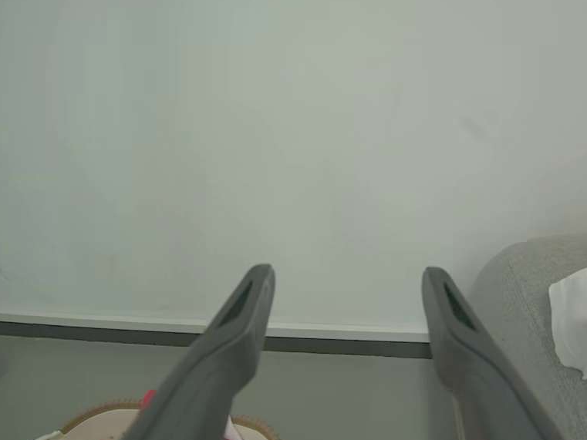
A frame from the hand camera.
Is it point (90,203) or point (102,428) that's farther from the camera? Reply in plain English.
Point (90,203) is farther.

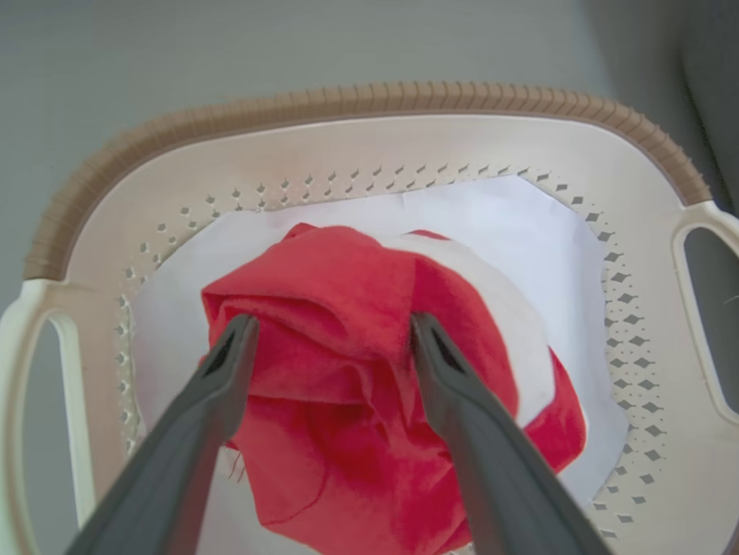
Is it point (486,154) or point (90,233) that's farther from the camera? Reply in plain English.
Point (486,154) is farther.

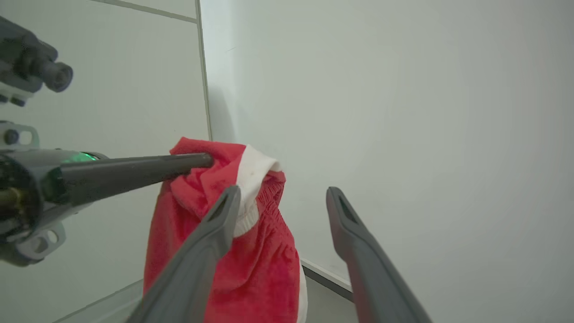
Is it point (462,18) or point (89,188) that's farther from the camera? Reply in plain English.
Point (462,18) is farther.

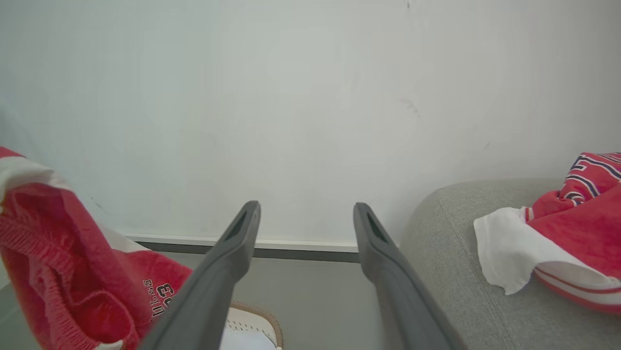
Is it point (458,161) or point (264,320) that's farther from the camera? Reply in plain English.
Point (458,161) is farther.

